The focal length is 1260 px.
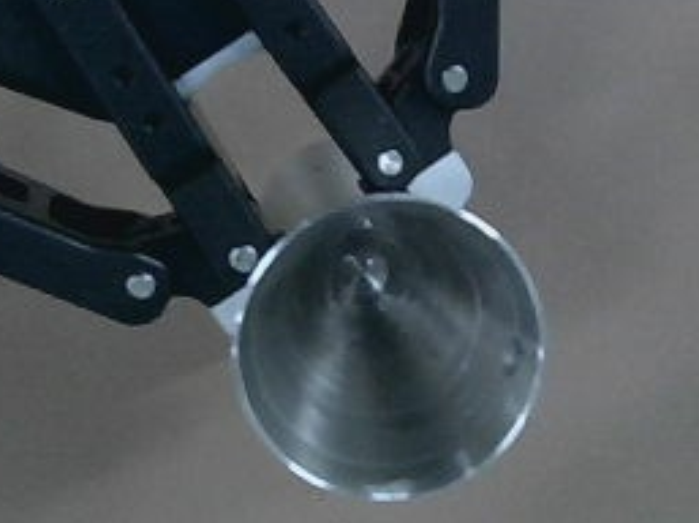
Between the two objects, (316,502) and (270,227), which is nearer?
(270,227)

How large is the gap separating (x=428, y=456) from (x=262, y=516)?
18.1 cm

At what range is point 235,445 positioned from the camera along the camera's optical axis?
13.82 inches

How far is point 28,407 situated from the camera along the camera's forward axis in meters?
0.360

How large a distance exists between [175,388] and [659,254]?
0.144 metres

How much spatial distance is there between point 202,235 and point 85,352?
180 mm

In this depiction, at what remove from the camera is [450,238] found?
173mm

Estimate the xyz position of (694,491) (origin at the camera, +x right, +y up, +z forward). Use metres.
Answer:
(0.094, -0.063, 0.336)

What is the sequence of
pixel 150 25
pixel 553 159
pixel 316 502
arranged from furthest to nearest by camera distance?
pixel 553 159 > pixel 316 502 > pixel 150 25

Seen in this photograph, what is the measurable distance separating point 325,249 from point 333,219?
2.0cm

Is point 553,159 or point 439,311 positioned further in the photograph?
point 553,159

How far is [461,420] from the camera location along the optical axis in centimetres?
17.3

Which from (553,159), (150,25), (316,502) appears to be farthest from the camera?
(553,159)

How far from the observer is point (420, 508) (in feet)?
1.118

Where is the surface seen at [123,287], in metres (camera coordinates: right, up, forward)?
(-0.034, -0.004, 0.196)

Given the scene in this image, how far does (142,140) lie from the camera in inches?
7.39

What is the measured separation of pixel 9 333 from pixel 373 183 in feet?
0.659

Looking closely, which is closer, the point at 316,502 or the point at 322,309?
the point at 322,309

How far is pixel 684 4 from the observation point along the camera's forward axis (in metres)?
0.389

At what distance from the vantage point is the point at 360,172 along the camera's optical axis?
7.80 inches

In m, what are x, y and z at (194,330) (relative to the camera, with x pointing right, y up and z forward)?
(-0.044, -0.020, 0.364)

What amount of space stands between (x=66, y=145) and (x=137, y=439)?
0.095 m

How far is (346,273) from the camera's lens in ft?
0.666
